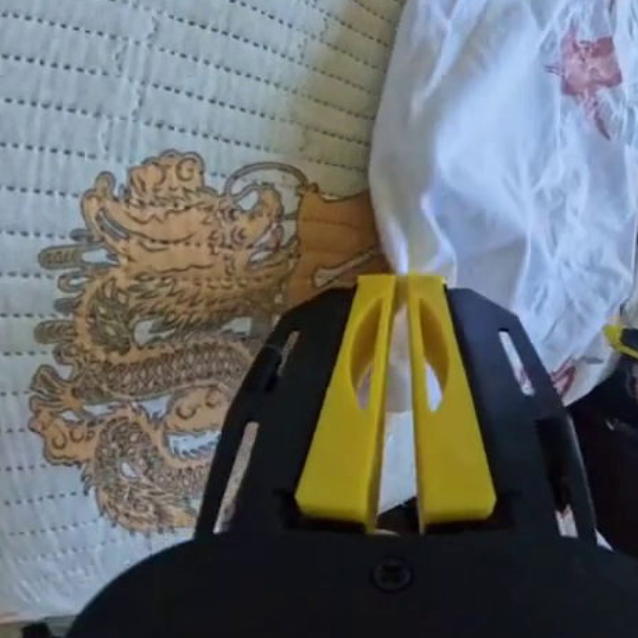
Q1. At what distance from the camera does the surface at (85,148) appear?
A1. 13 cm or so.

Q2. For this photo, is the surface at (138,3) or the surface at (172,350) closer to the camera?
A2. The surface at (138,3) sits closer.

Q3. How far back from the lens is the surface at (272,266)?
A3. I'd estimate 19 cm.

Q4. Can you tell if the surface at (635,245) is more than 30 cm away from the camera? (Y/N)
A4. Y

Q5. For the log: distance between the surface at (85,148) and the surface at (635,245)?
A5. Around 92 cm.

